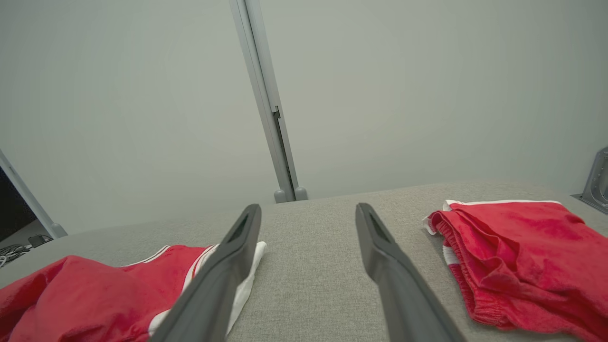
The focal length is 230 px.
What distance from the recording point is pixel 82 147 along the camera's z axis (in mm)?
752

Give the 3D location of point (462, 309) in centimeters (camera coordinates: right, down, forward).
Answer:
(13.2, 9.9, 19.0)

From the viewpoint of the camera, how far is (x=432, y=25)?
1.792ft

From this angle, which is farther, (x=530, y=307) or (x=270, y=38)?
(x=270, y=38)

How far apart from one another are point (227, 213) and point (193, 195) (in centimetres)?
43.1

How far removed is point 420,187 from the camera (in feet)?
1.350

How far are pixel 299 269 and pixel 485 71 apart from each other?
689 millimetres

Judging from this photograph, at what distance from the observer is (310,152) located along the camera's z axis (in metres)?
0.713

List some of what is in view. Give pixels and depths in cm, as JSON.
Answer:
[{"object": "garment", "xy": [86, 294], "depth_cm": 17.9}]

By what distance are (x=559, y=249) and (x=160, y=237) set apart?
1.673ft

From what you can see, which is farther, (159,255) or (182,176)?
(182,176)

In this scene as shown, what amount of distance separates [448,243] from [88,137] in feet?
3.311

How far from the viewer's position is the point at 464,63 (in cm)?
57.8

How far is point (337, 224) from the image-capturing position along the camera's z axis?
0.336 meters

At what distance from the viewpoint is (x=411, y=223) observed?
0.306 m

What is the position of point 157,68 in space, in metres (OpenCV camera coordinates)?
(-0.401, -0.336, 0.631)

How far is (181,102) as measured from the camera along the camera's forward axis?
2.201 ft

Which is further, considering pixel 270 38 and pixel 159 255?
pixel 270 38
